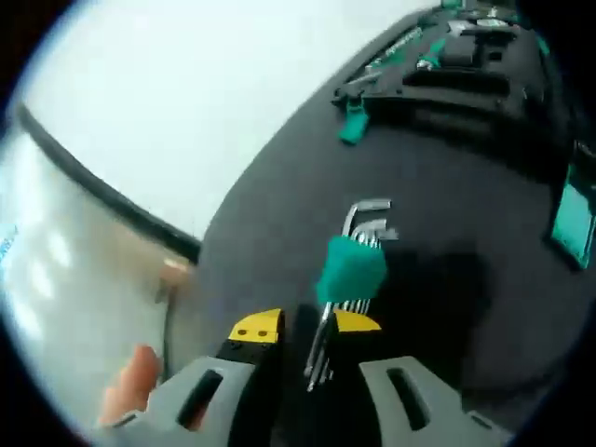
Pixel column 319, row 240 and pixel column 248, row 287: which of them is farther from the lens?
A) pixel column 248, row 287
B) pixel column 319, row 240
A

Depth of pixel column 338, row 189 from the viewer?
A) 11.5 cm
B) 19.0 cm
B

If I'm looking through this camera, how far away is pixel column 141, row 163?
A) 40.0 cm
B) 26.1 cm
A

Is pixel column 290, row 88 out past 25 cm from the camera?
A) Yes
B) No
A

